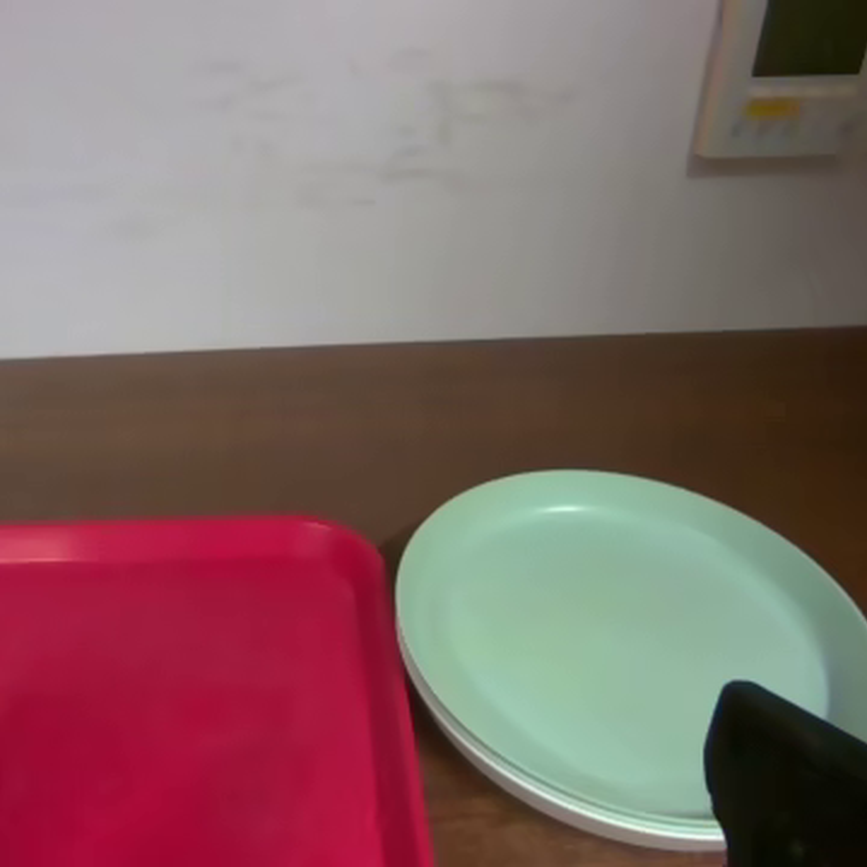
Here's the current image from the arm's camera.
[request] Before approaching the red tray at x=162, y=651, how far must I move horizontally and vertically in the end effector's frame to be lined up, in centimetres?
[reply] left 7 and down 15
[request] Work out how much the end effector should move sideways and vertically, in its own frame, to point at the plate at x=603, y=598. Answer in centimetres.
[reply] right 12 and down 14
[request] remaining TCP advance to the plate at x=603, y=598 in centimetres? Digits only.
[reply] 22
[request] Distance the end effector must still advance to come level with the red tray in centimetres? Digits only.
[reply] 19
